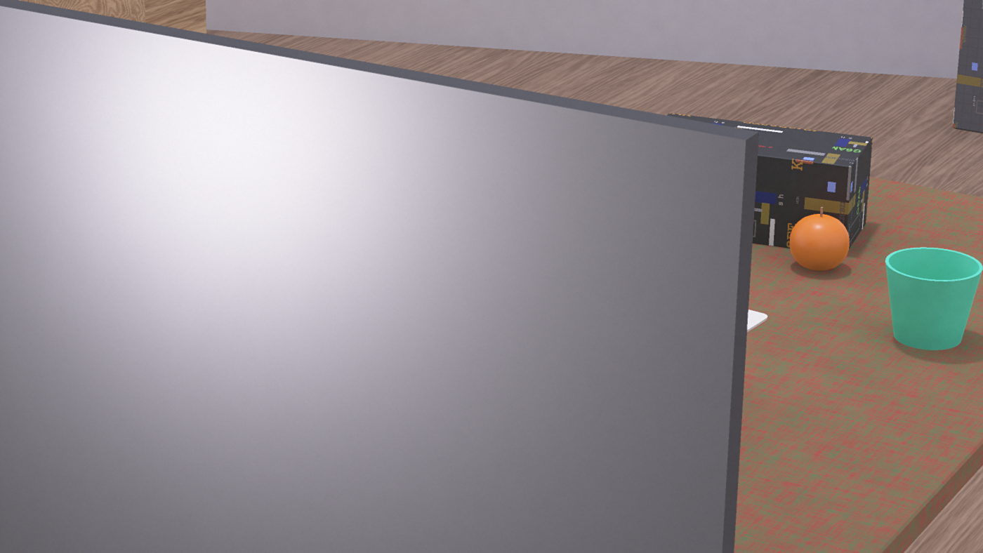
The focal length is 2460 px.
Q1. Please tell me whether the cup at (931,295) or pixel (352,174) is farther from the camera. Return JSON.
A1. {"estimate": "cup at (931,295)"}

Q2. Please tell me whether pixel (977,532) or pixel (833,180) is farther from the camera. Return JSON.
A2. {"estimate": "pixel (977,532)"}

Q3. Please tell me whether pixel (798,37) or pixel (792,183) is farther from the camera. Return JSON.
A3. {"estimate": "pixel (798,37)"}

Q4. Please tell me whether pixel (289,400) or pixel (892,294) is farther from the camera. Return JSON.
A4. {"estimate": "pixel (892,294)"}

Q5. How much is the distance from pixel (289,400) to the cup at (931,295) (feet)? Return JSON.
A5. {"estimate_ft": 2.6}

